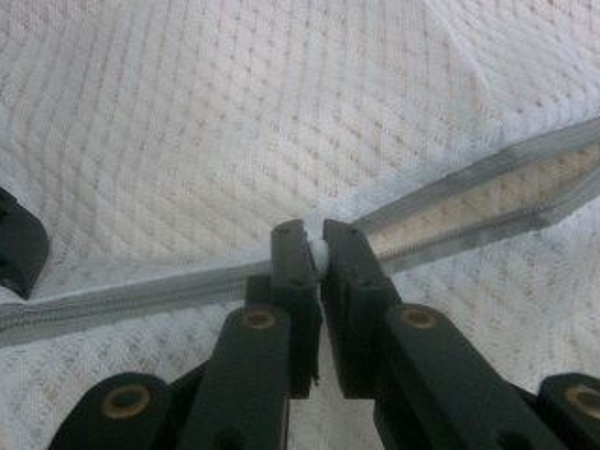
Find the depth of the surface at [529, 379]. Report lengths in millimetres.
105 mm
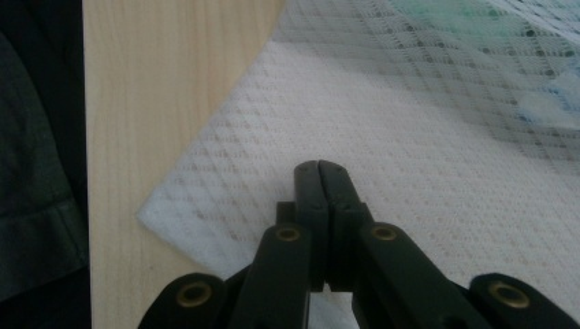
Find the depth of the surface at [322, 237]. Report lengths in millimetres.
75 mm
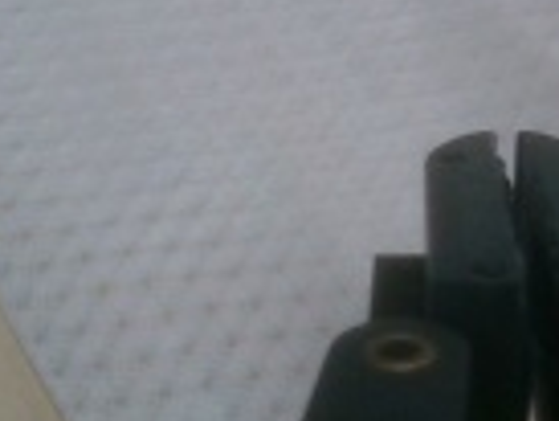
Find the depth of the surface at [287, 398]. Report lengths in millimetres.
152 mm
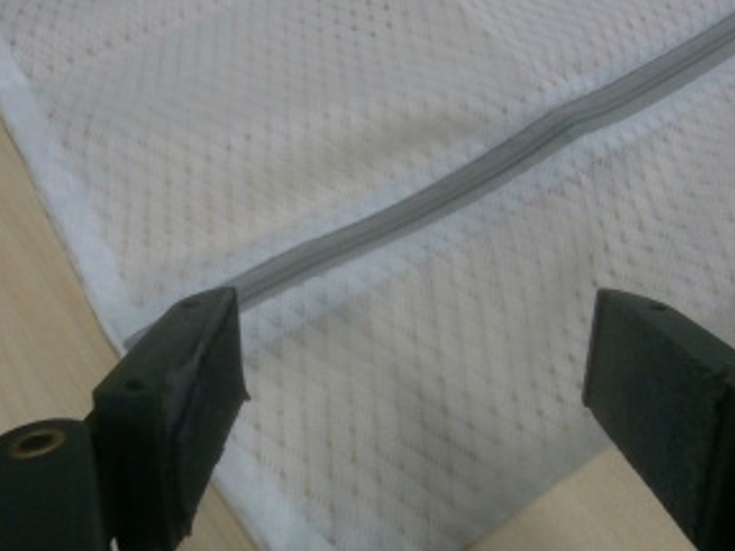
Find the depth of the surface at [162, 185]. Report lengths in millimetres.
173 mm
